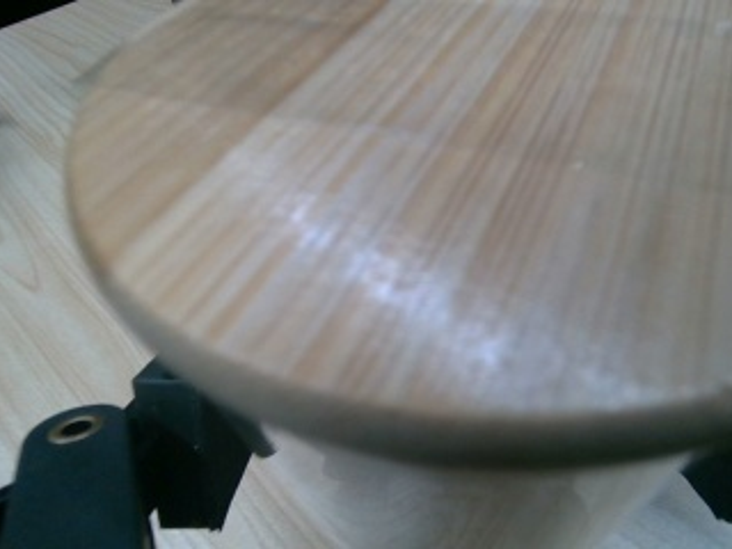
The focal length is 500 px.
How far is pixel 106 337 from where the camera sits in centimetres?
26.9

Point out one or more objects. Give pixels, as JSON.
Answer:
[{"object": "lid", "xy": [488, 207]}]

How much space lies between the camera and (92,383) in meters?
0.250

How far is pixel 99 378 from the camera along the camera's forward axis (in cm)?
25.1

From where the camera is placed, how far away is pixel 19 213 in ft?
1.153

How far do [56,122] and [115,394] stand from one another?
29.9 centimetres

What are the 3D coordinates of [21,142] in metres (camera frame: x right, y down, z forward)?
(-0.274, -0.105, 0.415)

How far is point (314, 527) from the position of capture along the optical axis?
0.625ft

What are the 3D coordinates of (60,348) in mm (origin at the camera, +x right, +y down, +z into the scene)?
(-157, 38, 267)

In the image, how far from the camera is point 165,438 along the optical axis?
75mm

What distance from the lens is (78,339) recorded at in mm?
270

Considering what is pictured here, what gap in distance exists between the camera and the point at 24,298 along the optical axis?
296 mm
